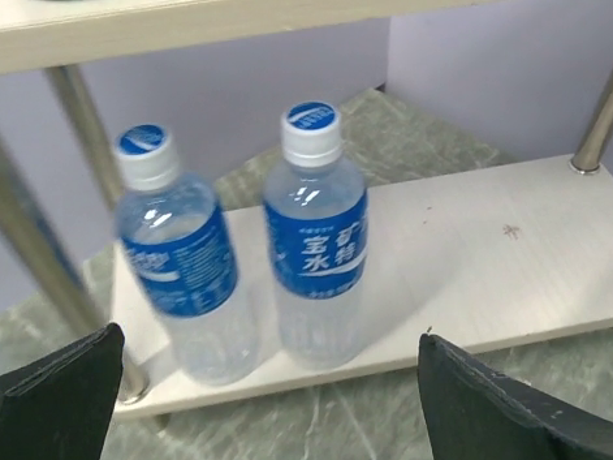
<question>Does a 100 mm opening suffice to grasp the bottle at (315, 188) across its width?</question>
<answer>Yes</answer>
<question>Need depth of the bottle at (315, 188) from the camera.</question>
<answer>271 mm.</answer>
